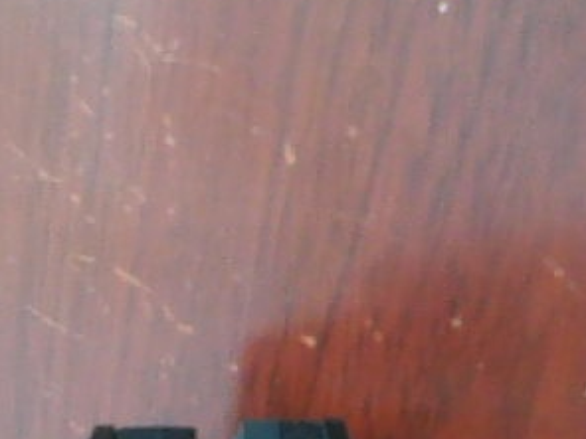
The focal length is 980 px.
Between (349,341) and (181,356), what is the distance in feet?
0.08

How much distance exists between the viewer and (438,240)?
0.12 metres

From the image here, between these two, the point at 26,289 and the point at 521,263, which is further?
the point at 26,289

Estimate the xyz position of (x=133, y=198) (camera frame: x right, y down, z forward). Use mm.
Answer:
(-21, -3, 126)

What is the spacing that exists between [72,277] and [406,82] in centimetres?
5.4

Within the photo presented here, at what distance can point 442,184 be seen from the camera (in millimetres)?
113

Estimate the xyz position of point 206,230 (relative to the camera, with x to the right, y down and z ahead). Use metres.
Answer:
(-0.011, 0.001, 0.124)

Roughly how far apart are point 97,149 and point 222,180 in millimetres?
18

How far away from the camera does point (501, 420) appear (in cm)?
11.8

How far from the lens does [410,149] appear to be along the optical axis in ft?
0.37

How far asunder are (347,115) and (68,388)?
58 mm

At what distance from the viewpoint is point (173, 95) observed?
12.1cm

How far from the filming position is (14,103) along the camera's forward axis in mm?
129

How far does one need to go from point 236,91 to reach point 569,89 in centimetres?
3.8

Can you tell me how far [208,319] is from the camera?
0.13 m

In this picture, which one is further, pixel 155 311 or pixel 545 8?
pixel 155 311

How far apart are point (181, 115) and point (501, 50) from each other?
0.127 feet

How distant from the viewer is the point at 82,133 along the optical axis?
0.13 metres

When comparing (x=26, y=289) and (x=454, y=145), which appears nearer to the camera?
(x=454, y=145)

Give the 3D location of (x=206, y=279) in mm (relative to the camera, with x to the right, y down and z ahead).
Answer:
(-11, 8, 126)

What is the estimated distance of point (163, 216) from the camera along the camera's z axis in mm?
125
